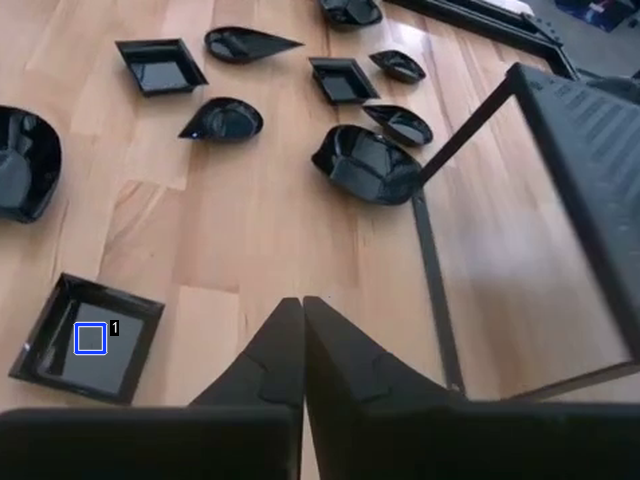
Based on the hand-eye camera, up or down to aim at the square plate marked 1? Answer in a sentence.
To point right at the square plate marked 1, the image-frame shift for the gripper is down.
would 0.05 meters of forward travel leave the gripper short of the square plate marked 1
Yep
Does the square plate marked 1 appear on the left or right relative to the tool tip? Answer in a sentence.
The lateral correction needed for the square plate marked 1 is to the left.
